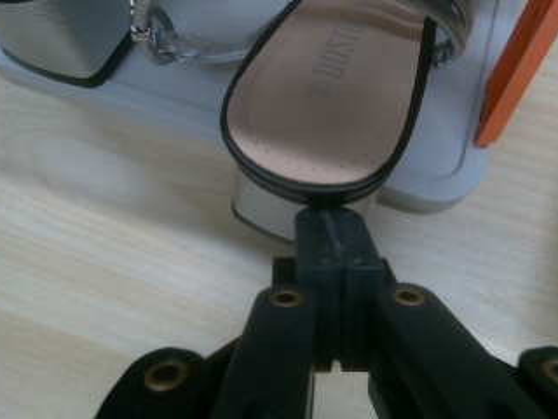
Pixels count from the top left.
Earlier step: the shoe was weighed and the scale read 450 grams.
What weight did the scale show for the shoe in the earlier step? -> The scale showed 450 grams.
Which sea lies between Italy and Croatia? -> The Adriatic Sea lies between Italy and Croatia.
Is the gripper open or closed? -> The gripper is closed.
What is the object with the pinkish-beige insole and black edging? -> It is a heeled sandal.
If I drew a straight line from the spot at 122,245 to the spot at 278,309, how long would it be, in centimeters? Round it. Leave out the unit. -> 11
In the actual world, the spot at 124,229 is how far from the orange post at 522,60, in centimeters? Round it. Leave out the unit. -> 17
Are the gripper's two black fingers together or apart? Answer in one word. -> Together
